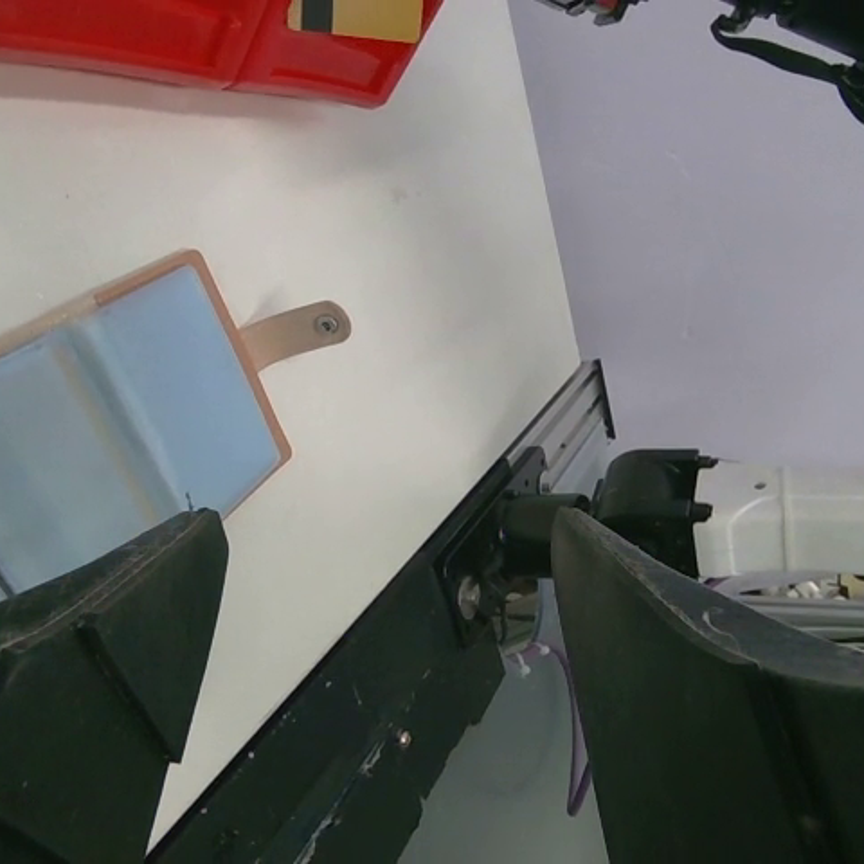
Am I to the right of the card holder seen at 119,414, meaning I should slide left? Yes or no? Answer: Yes.
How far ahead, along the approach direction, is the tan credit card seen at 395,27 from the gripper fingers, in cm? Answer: 22.0 cm.
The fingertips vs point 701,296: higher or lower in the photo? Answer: Lower.
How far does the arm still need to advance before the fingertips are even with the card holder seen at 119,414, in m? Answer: 0.086 m.
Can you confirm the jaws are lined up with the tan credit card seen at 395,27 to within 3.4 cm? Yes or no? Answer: Yes.
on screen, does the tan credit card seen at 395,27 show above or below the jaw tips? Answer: Above.
